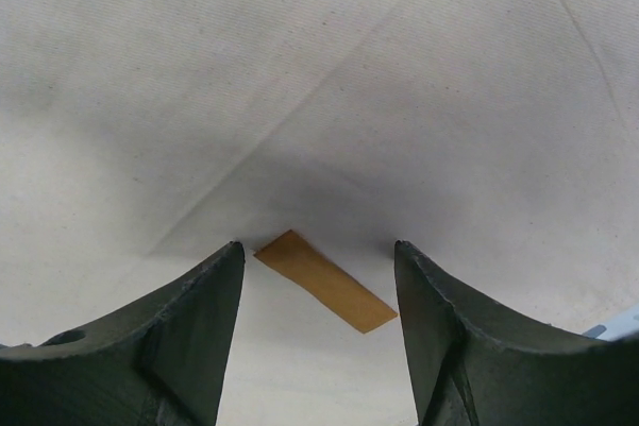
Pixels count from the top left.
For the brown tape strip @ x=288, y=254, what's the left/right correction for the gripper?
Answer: Left by 1.1 centimetres.
